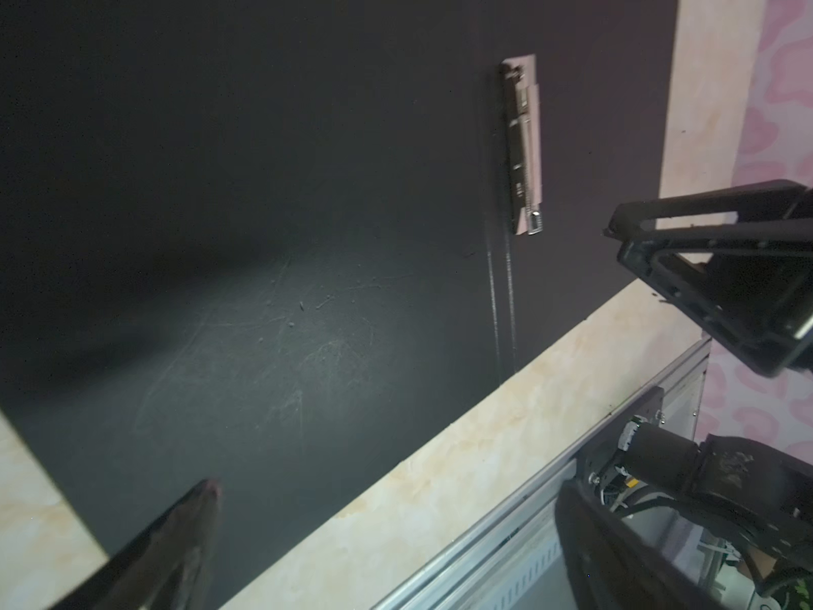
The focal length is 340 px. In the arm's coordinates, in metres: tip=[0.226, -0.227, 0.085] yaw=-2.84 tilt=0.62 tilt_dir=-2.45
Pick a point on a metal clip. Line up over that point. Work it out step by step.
Metal clip: pixel (520, 85)
Going straight down, the gripper lands at: (283, 379)
Gap right in the picture ≈ 0.158 m
Gap up in the picture ≈ 0.144 m
Picture right, in the arm's axes = (cos(yaw), sin(yaw)) = (cos(-2.84), sin(-2.84)) = (-0.955, -0.297)
Picture up, in the arm's axes = (-sin(yaw), cos(yaw)) = (0.297, -0.955)
Move = gap right · picture right + gap up · picture up = 0.158 · (-0.955, -0.297) + 0.144 · (0.297, -0.955) = (-0.108, -0.184) m
Goal = tip + move = (0.226, -0.227) + (-0.108, -0.184) = (0.118, -0.411) m
Length of the move = √((-0.108)² + (-0.184)²) = 0.213 m
Lined up to begin with (within 0.02 m)? 0.213 ≥ 0.02, so no
